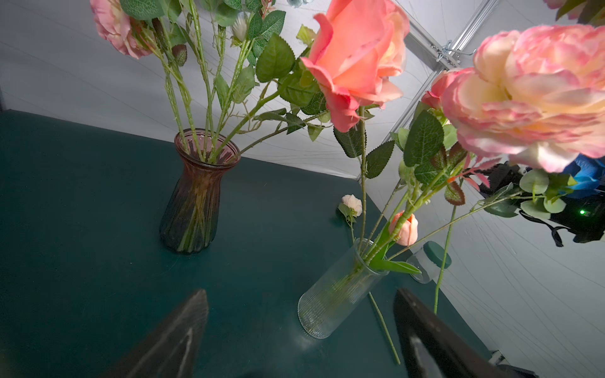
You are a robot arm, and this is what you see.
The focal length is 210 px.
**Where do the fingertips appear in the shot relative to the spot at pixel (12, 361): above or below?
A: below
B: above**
B

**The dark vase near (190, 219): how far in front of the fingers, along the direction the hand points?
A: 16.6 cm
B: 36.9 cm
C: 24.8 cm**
C

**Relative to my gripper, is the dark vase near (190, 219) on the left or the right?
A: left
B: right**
A

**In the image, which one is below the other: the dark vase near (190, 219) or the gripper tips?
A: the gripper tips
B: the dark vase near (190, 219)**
A

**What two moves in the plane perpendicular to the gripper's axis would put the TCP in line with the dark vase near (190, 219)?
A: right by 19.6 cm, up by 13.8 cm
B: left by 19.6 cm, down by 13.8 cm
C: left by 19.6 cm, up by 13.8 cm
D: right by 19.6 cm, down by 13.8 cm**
B

